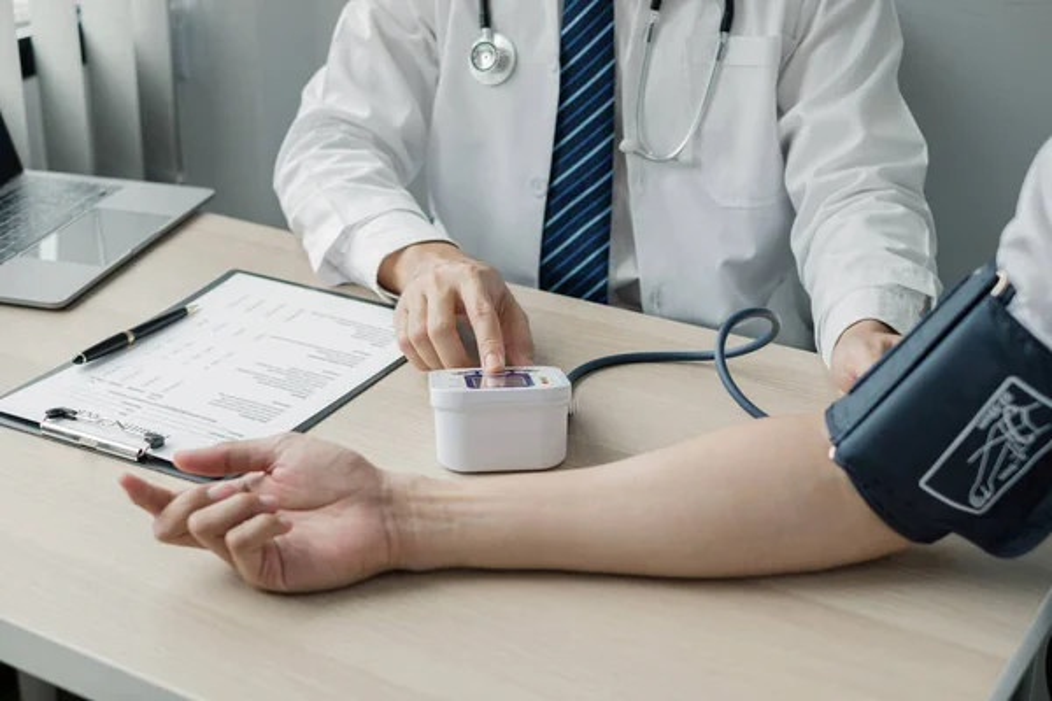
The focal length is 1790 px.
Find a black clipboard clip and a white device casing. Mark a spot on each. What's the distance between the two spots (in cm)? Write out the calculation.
Black clipboard clip: pixel (92, 440), depth ≈ 146.3 cm
White device casing: pixel (500, 419), depth ≈ 143.2 cm
Gap in the image plane ≈ 33.6 cm
Depth gap = 146.3 - 143.2 = 3.1 cm
Distance = √(gap in the image plane² + depth gap²) = √(33.6² + 3.1²) = 33.7 cm
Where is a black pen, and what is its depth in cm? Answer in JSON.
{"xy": [132, 335], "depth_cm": 162.9}
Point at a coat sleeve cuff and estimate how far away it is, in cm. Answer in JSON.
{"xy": [384, 246], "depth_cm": 177.8}
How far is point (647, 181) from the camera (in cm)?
192.0
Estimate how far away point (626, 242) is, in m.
1.979
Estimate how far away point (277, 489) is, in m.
1.374
